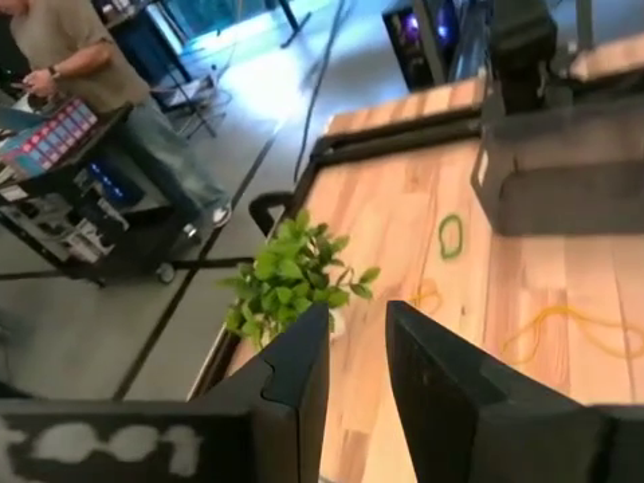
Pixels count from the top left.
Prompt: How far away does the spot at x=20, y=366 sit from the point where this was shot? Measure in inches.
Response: roughly 98.8 in

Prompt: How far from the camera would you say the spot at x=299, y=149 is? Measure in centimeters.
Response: roughly 289.0 cm

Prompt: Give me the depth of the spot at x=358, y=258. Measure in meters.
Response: roughly 0.620 m

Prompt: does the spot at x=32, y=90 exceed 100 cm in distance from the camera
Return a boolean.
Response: true

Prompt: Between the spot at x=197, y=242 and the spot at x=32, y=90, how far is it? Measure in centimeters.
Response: roughly 110.5 cm

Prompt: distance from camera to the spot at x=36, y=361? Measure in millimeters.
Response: roughly 2474 mm

